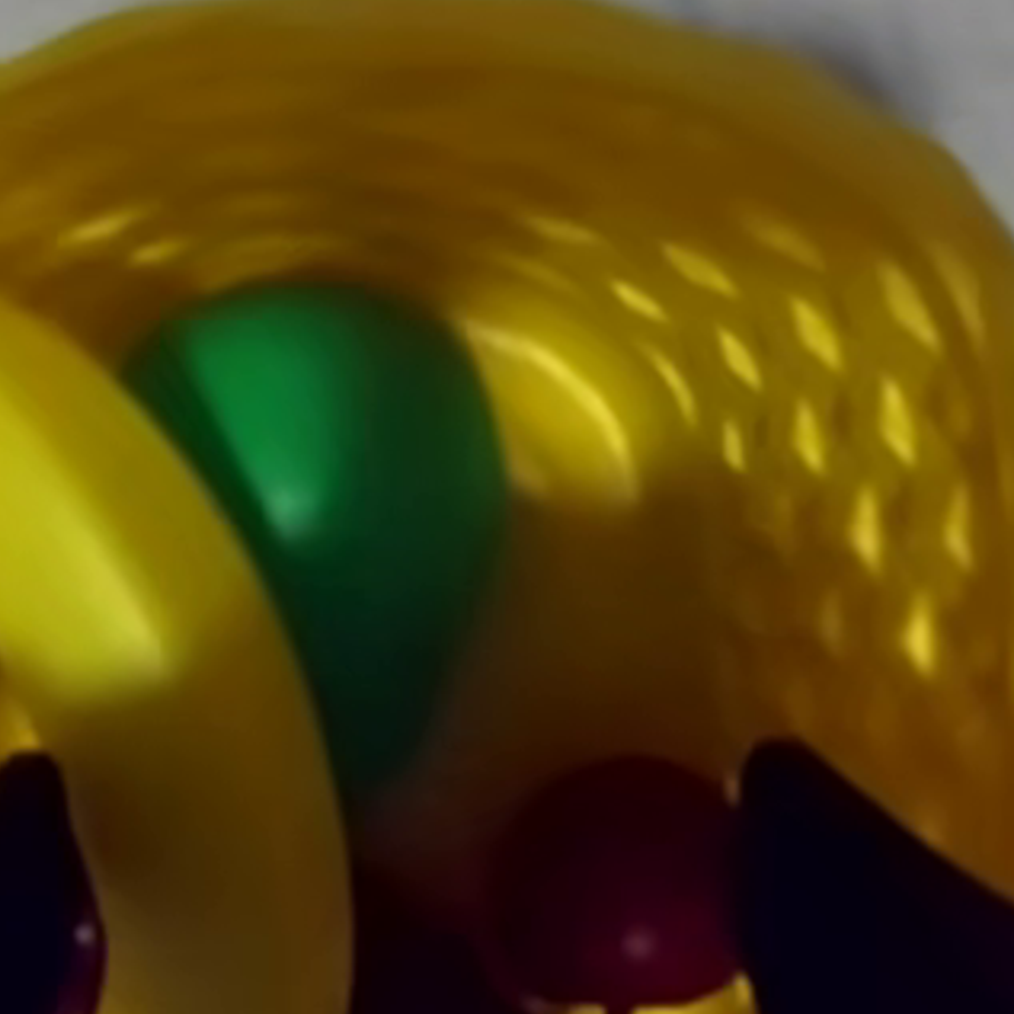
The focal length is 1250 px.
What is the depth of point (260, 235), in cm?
16.9
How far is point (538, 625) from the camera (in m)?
0.21
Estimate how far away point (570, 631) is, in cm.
20.9
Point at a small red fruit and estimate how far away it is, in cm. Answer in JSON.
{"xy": [622, 874], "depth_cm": 19.2}
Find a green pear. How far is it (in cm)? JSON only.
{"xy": [331, 487], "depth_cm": 17.0}
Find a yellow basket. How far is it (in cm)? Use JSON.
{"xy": [881, 487], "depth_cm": 16.0}
